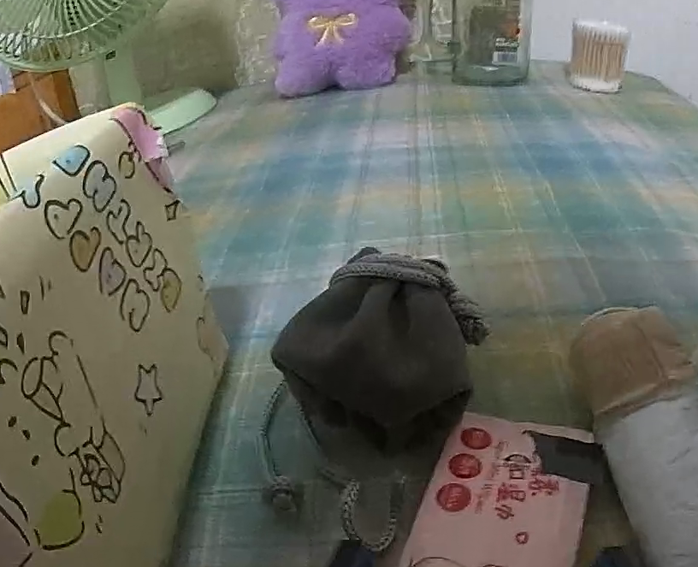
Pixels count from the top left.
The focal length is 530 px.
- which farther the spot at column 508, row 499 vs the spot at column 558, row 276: the spot at column 558, row 276
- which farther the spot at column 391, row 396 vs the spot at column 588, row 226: the spot at column 588, row 226
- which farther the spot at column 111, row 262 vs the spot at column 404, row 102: the spot at column 404, row 102
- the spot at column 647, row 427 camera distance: 12 centimeters
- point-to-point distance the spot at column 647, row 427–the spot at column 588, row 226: 14 centimeters
